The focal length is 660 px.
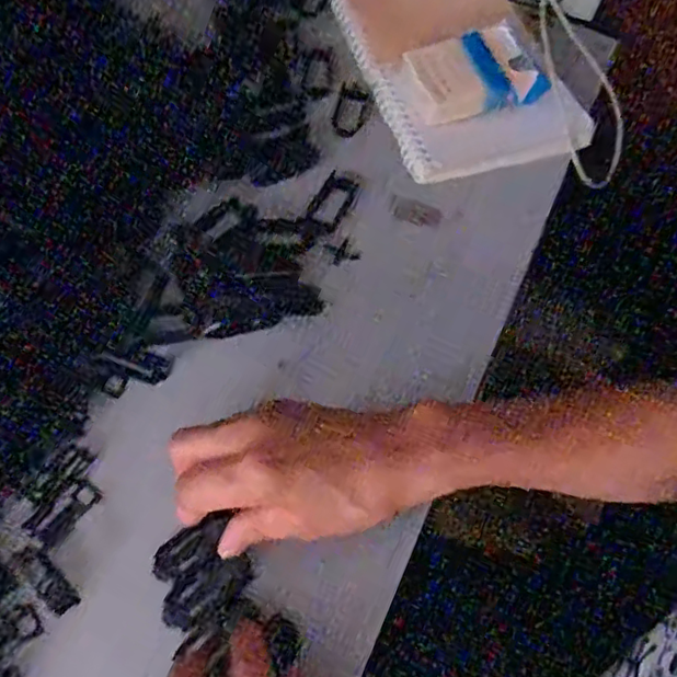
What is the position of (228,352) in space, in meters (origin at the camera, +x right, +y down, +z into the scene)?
(-0.070, 0.009, 0.417)

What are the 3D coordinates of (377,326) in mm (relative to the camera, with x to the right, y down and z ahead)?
(25, -7, 437)

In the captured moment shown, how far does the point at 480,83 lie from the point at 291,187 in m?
0.161

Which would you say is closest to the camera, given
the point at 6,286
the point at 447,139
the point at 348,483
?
the point at 348,483

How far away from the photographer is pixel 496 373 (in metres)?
0.434

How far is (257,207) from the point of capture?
0.454 meters

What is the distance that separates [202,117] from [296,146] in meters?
0.069

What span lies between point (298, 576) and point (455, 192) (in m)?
0.287

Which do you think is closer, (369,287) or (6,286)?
(6,286)

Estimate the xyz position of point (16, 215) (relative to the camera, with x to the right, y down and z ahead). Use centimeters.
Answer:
(-18.7, -7.2, 38.2)

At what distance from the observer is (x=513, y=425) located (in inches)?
16.45

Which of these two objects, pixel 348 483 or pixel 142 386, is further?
pixel 142 386

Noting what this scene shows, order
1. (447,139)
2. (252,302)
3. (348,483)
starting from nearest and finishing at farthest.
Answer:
(348,483) < (252,302) < (447,139)

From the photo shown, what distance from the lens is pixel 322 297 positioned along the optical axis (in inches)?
17.30

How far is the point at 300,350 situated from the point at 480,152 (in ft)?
0.668

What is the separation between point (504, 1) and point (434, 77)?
0.155 metres

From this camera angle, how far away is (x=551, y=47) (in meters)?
0.512

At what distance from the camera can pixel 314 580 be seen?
35.5 cm

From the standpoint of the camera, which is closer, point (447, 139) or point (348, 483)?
point (348, 483)

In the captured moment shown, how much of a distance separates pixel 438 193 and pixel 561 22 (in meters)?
0.181

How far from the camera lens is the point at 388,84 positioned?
507 millimetres

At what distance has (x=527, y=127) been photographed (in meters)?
0.500

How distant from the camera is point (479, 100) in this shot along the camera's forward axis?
0.492 metres
